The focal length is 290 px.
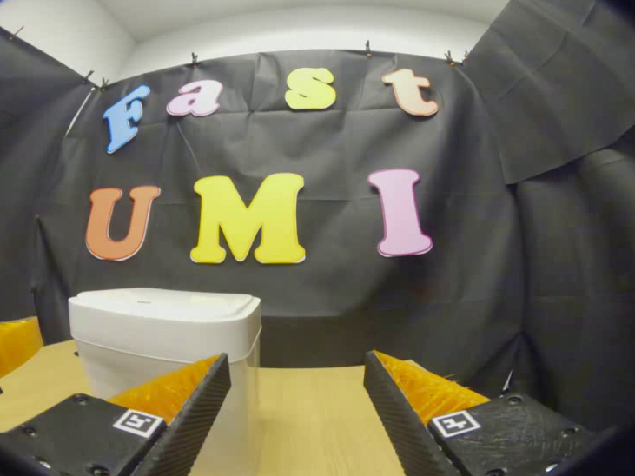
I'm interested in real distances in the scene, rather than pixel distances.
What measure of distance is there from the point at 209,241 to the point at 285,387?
51.6 cm

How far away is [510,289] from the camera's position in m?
0.689

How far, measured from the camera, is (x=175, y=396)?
0.291ft

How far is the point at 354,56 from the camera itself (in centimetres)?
89.5

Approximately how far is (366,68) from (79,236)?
1331 mm

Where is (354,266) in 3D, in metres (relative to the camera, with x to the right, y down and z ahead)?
(0.105, 0.089, 0.764)

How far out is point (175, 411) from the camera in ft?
0.253

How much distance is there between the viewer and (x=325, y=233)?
795 mm

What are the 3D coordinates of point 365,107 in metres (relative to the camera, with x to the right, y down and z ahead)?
(0.174, -0.519, 0.865)

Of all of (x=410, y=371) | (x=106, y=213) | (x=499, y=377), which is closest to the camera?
(x=410, y=371)

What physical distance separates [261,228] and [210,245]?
166 millimetres

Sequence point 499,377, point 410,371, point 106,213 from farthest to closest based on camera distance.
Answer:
point 106,213 → point 499,377 → point 410,371

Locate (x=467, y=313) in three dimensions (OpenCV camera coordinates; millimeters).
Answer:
(453, 254, 716)

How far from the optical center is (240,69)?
92.7 cm

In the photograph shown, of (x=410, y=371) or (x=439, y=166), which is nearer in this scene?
(x=410, y=371)

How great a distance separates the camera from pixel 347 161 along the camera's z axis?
841 millimetres

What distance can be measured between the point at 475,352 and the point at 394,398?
0.817 m

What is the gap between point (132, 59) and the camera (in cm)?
117.3

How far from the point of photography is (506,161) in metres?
0.693

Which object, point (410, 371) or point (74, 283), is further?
point (74, 283)

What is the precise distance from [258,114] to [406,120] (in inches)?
20.23

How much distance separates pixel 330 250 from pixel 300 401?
46.1 cm

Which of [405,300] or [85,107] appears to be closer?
[405,300]
